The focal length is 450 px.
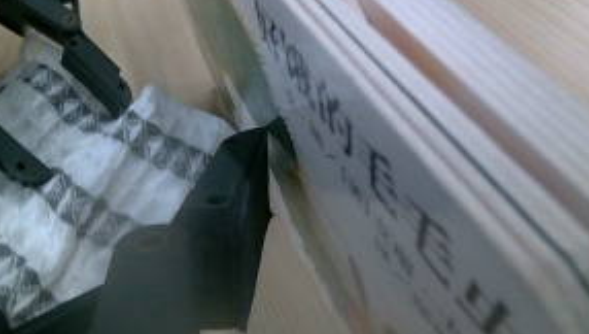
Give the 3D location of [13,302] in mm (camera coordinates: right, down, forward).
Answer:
(-94, 45, 159)

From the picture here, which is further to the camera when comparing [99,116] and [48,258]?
[99,116]

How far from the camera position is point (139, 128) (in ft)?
0.595

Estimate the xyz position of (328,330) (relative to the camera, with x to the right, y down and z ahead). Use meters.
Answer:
(0.011, 0.054, 0.150)

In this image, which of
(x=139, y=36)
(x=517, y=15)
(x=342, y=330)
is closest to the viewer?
(x=342, y=330)

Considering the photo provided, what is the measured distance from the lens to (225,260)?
3.10 inches

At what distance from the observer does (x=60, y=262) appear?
0.165 meters

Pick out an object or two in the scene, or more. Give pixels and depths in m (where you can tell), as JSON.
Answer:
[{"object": "book", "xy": [464, 229]}, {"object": "cloth", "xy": [62, 178], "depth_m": 0.179}]

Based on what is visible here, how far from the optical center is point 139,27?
0.265m

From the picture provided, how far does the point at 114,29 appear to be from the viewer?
0.268 metres

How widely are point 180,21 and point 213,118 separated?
102 millimetres

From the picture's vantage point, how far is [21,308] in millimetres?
158

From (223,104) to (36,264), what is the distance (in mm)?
99

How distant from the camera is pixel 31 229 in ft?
0.559

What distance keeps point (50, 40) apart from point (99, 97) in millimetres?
36

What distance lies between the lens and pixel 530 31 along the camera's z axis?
0.215 m

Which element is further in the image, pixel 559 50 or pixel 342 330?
pixel 559 50
